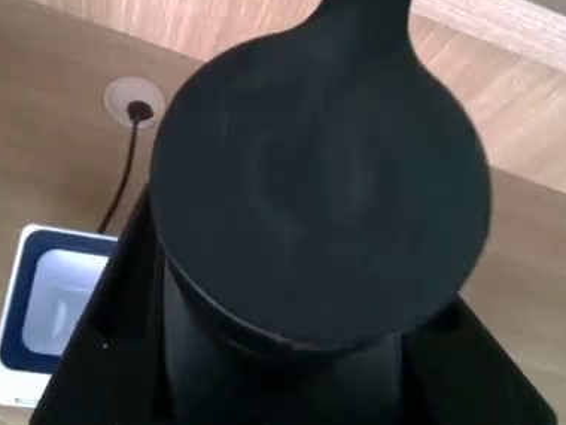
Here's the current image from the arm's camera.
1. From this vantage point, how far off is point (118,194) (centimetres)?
38.8 cm.
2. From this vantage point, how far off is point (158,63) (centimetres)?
44.6 cm.
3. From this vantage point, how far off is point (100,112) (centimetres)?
41.4 cm.
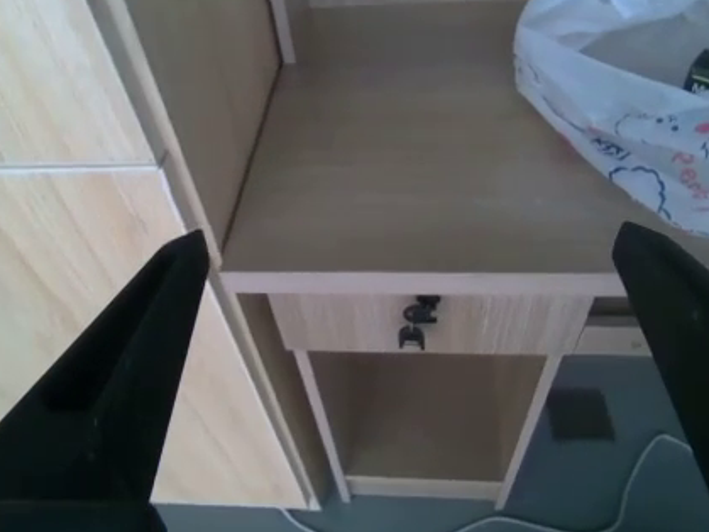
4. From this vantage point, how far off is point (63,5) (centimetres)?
29.4 cm.
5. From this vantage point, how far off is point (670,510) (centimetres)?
93.9 cm.
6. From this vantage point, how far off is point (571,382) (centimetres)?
107.2 cm.
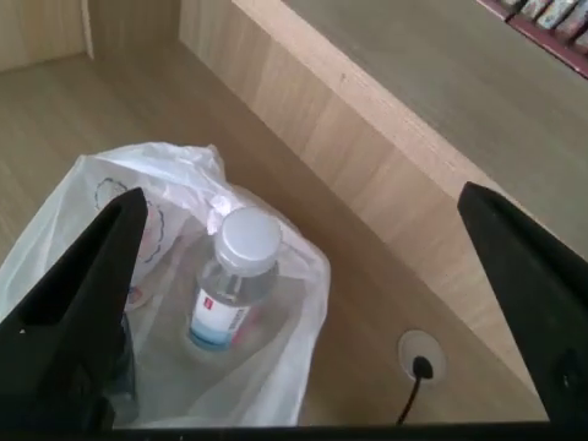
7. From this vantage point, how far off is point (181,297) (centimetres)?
39.6 cm.
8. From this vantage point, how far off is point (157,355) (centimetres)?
36.0 cm.
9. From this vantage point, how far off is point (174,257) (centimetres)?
41.2 cm.
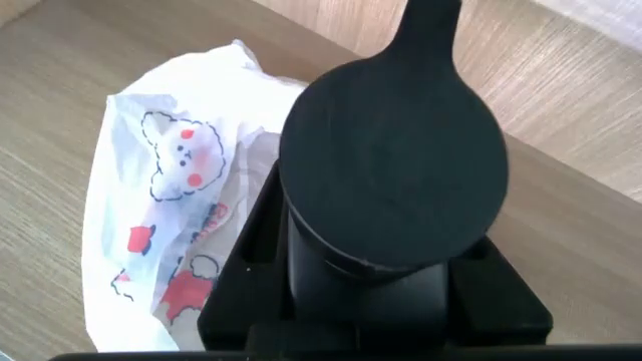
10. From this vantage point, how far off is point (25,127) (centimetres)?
32.2 cm.
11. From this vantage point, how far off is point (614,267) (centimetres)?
36.9 cm.
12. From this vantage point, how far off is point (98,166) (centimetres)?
27.1 cm.
